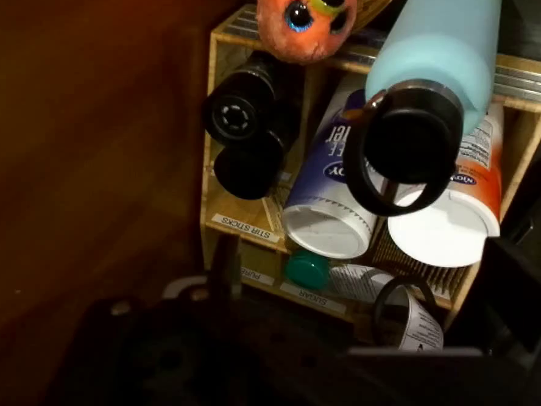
Question: how far away is the bottle at x=440, y=42 from the camera in this shot
Answer in centimeters. Roughly is fine.
Answer: About 25 centimetres

Question: Estimate how far from the lens the surface at x=199, y=52 is. Answer in centimeters. Roughly is fine.
Answer: About 43 centimetres

Question: Compute the depth of the wooden organizer at x=538, y=87 in camera coordinates. Answer in centimeters. Roughly is fine.
Answer: About 37 centimetres

